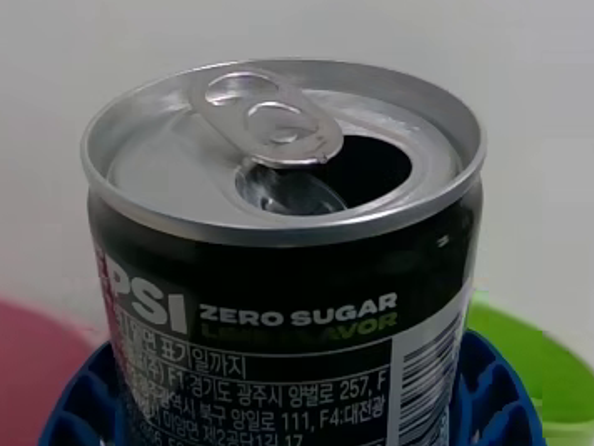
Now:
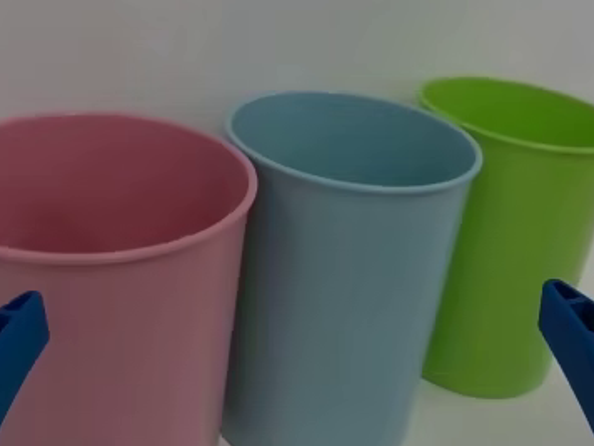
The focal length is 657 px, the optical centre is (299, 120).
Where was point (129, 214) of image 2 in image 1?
out of view
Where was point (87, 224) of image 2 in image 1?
out of view
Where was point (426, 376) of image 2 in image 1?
out of view
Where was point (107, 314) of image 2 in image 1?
out of view
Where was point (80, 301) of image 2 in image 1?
out of view
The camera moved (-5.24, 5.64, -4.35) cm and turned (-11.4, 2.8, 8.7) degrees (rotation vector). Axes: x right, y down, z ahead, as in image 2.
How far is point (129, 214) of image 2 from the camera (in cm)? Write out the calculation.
Same point in image 1: out of view, so can't triangulate
Depth by eye ≈ 42.0 cm
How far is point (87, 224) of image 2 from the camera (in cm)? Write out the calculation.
Same point in image 1: out of view, so can't triangulate
Depth by eye ≈ 41.8 cm
